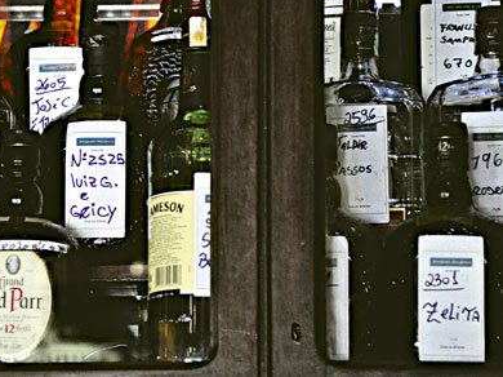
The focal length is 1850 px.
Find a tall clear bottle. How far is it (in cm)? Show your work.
Position in the image: (374, 131)
Endpoints: (354, 12), (387, 224)
Size in pixels = sqrt((387 - 354)**2 + (224 - 12)**2) = 215 px
True size ~ 20.9 cm
Depth = focal length * true size / size in pixels = 1850 * 20.9 / 215 = 179.8 cm
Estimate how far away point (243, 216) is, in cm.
163.4
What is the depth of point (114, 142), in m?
1.81
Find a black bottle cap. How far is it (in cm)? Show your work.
Position in the image: (359, 32)
Endpoints: (355, 54), (361, 10)
Size in pixels = sqrt((361 - 355)**2 + (54 - 10)**2) = 44 px
True size ~ 4.4 cm
Depth = focal length * true size / size in pixels = 1850 * 4.4 / 44 = 185.0 cm
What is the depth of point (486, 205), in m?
1.77
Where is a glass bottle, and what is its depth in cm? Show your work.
Position in the image: (16, 264)
Endpoints: (10, 359), (23, 132)
Size in pixels = sqrt((23 - 10)**2 + (359 - 132)**2) = 227 px
True size ~ 21.2 cm
Depth = focal length * true size / size in pixels = 1850 * 21.2 / 227 = 172.8 cm
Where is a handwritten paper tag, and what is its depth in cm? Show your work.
Position in the image: (450, 298)
Endpoints: (449, 235), (452, 360)
Size in pixels = sqrt((452 - 449)**2 + (360 - 235)**2) = 125 px
True size ~ 11.6 cm
Depth = focal length * true size / size in pixels = 1850 * 11.6 / 125 = 171.7 cm
